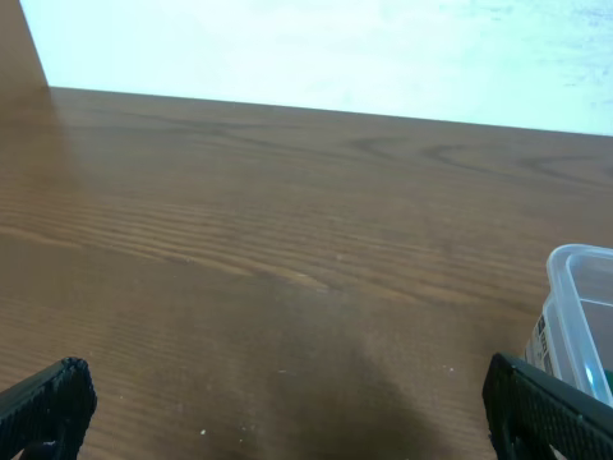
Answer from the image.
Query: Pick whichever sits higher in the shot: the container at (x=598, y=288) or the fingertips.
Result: The container at (x=598, y=288).
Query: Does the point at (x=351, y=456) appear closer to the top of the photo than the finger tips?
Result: No.
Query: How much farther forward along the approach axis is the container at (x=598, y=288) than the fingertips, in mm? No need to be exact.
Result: 117 millimetres.
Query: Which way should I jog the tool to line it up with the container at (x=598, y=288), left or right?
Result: Right.
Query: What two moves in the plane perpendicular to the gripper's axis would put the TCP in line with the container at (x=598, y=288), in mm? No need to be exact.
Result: Right: 174 millimetres and down: 54 millimetres.
